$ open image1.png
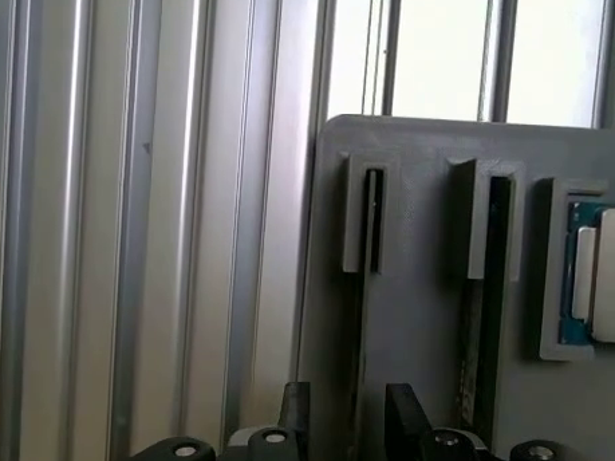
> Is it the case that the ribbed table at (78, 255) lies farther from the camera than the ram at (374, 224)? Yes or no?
yes
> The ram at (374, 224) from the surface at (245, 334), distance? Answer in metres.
0.062 meters
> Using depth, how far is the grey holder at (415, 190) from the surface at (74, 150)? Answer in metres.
0.116 meters
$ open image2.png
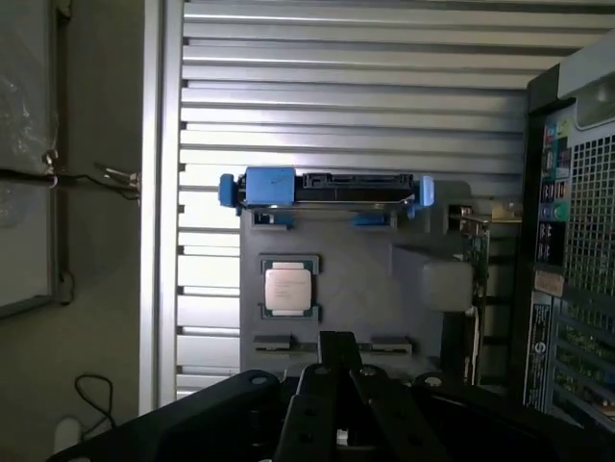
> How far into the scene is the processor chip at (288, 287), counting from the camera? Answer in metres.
0.346 meters
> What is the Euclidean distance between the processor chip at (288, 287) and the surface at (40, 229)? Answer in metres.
1.073 meters
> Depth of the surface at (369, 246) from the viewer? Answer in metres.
0.357 meters
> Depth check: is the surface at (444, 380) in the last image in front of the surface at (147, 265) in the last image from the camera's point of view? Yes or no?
yes
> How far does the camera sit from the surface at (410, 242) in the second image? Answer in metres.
0.356 meters
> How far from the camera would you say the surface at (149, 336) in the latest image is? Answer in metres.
0.372 meters
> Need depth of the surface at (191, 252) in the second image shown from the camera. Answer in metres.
0.373 meters
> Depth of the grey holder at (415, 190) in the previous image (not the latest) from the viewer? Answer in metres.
0.175 meters
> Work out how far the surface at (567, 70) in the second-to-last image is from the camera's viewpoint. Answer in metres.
0.181 meters
